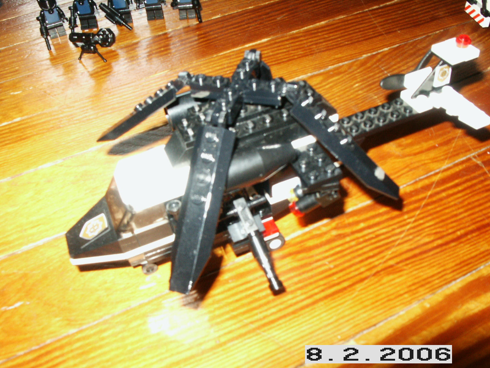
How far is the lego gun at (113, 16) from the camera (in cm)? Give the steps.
Opposite edges: (99, 4), (131, 29)
Real size ≈ 3.5 cm
Apparent size = sqrt((131 - 99)^2 + (29 - 4)^2) = 41 px
Focal length ≈ 500 px
Depth = focal length * real size / apparent size = 500 * 3.5 / 41 = 42.7 cm
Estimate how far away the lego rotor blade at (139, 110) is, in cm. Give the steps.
Opposite edges: (98, 141), (180, 85)
Real size ≈ 4.8 cm
Apparent size = sqrt((180 - 98)^2 + (141 - 85)^2) = 99 px
Depth = focal length * real size / apparent size = 500 * 4.8 / 99 = 24.2 cm
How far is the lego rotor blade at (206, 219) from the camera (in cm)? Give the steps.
Opposite edges: (218, 126), (182, 292)
Real size ≈ 6.4 cm
Apparent size = sqrt((218 - 182)^2 + (292 - 126)^2) = 170 px
Depth = focal length * real size / apparent size = 500 * 6.4 / 170 = 18.8 cm
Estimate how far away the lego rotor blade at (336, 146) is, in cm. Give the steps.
Opposite edges: (297, 103), (395, 199)
Real size ≈ 5.8 cm
Apparent size = sqrt((395 - 297)^2 + (199 - 103)^2) = 137 px
Depth = focal length * real size / apparent size = 500 * 5.8 / 137 = 21.2 cm
